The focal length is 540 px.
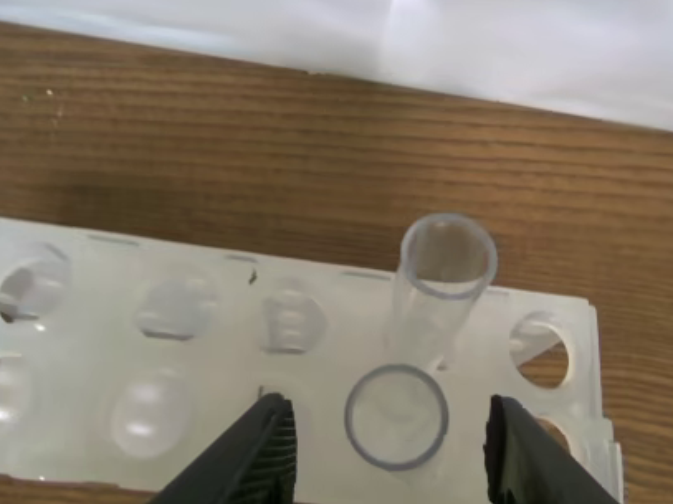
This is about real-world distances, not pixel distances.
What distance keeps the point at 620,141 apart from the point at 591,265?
0.08 m

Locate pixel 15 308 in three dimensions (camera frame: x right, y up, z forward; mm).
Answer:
(-70, -12, 126)

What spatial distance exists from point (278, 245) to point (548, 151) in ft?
0.47

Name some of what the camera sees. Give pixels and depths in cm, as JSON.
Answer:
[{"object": "rack", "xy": [194, 374], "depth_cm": 12.4}]

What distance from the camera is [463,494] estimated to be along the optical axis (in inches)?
4.65

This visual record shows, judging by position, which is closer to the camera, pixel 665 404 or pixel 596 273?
pixel 665 404

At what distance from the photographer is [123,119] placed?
25.8cm

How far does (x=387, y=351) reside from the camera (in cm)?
12.6

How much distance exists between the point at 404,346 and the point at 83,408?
72mm

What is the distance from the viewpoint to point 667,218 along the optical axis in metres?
0.25

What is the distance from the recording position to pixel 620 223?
0.819ft

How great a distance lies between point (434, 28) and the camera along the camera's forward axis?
0.24m

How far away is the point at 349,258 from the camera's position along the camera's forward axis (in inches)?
9.22

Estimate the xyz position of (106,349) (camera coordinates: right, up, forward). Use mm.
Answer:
(-51, -22, 125)

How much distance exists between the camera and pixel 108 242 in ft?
0.43

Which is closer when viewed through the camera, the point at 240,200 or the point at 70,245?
the point at 70,245

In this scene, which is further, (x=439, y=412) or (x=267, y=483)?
(x=439, y=412)

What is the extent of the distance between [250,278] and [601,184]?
8.00 inches
